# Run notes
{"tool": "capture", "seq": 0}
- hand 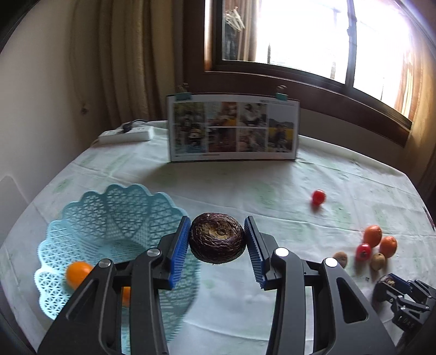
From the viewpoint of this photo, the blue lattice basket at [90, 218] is 188 mm away.
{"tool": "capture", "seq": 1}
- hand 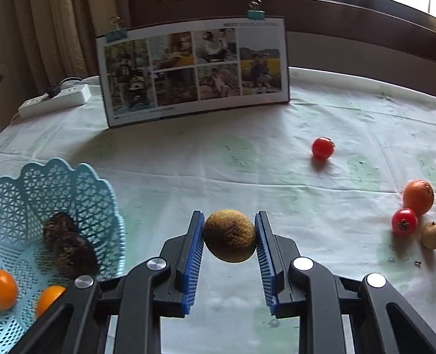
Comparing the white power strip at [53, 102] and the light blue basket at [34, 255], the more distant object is the white power strip.
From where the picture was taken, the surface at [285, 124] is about 325 mm away.
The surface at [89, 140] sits 322 mm from the camera.
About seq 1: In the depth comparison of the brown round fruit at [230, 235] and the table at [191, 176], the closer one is the brown round fruit.
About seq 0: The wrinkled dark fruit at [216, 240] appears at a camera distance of 100 mm.
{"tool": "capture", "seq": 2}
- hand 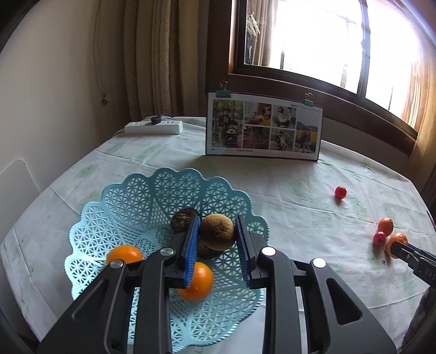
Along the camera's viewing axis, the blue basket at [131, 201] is 209 mm out.
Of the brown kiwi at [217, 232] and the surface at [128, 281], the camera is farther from the brown kiwi at [217, 232].
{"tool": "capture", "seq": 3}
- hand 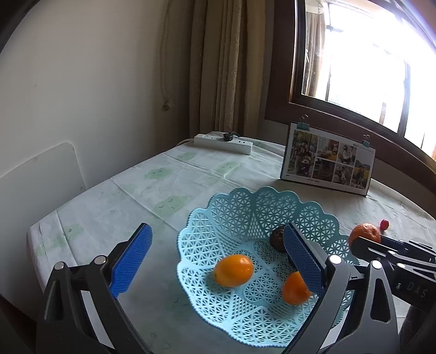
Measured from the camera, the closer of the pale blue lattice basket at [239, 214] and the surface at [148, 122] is the pale blue lattice basket at [239, 214].
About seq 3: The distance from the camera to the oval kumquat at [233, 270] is 151 mm.
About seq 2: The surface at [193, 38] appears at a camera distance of 547 mm.
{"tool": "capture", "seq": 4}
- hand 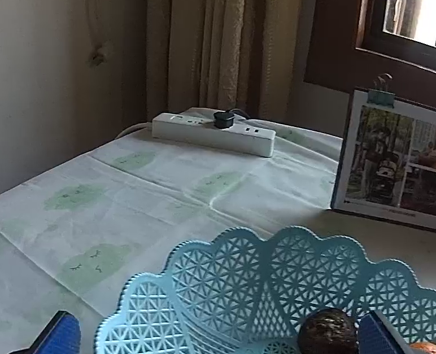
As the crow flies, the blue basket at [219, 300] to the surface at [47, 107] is 641 mm.
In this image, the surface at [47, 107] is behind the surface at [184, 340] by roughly 491 mm.
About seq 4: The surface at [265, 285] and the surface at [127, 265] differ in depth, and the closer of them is the surface at [265, 285].
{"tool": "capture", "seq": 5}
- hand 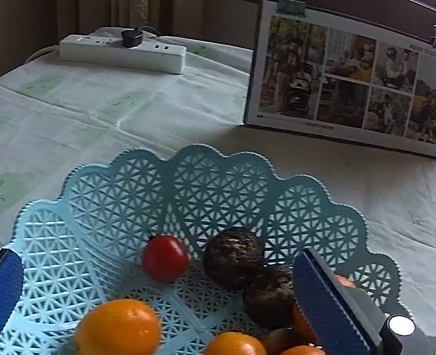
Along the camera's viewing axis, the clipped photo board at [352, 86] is 386 mm out.
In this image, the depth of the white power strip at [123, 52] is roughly 465 mm.
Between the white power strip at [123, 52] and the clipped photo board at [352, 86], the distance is 311 mm.
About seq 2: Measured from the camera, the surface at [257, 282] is 62 mm away.
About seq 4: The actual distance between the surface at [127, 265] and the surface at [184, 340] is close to 99 mm.
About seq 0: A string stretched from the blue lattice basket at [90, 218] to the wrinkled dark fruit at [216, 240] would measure 205 mm.
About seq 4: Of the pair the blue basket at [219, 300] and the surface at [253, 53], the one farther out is the surface at [253, 53].
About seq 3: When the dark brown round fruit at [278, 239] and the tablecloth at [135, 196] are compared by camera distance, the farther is the tablecloth.
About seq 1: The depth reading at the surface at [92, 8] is 528 mm.
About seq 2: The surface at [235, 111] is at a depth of 344 mm.
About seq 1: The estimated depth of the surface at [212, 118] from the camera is 347 mm.
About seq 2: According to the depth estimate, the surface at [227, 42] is 590 mm from the camera.
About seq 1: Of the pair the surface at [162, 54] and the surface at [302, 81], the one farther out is the surface at [302, 81].
